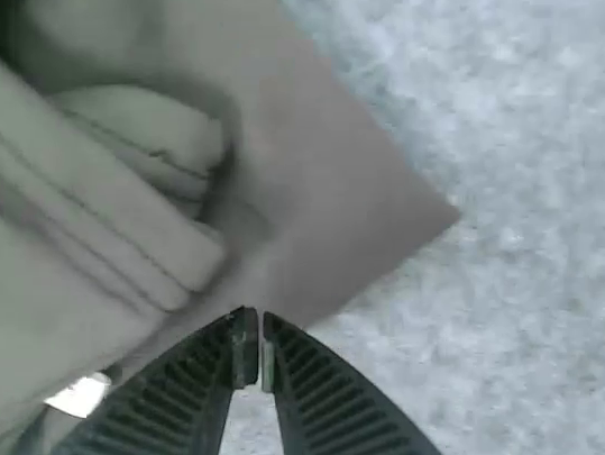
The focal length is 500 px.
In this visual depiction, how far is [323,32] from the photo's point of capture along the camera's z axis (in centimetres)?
13.0

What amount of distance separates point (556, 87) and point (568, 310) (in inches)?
2.83

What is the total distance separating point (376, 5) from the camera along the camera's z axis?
0.417 ft

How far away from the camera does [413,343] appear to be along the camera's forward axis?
0.554 ft

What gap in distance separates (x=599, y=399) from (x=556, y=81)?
0.377 feet

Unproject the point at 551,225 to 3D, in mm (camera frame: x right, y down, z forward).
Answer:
(73, -1, 151)

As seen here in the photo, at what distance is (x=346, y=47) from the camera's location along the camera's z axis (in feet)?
0.430

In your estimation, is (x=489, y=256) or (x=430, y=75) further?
(x=489, y=256)

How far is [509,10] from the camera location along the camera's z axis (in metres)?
0.127

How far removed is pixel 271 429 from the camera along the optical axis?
186 mm

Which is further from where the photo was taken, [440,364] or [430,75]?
[440,364]

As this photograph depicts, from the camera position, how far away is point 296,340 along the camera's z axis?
0.115 metres

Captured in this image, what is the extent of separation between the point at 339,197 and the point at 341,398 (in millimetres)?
64

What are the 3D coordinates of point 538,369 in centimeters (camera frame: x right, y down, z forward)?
(8.0, 4.8, 17.3)

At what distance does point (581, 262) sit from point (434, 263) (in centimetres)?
4.4

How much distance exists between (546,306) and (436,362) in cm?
4.0

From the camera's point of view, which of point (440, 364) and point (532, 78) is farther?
point (440, 364)

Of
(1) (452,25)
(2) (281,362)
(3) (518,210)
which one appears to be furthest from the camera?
(3) (518,210)

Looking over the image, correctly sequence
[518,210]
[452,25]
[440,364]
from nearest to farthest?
1. [452,25]
2. [518,210]
3. [440,364]

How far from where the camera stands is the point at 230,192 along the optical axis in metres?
0.149

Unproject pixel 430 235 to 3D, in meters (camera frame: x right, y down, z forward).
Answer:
(0.038, 0.002, 0.152)

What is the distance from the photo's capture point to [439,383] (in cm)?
17.6

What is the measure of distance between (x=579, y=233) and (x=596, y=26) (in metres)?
0.057
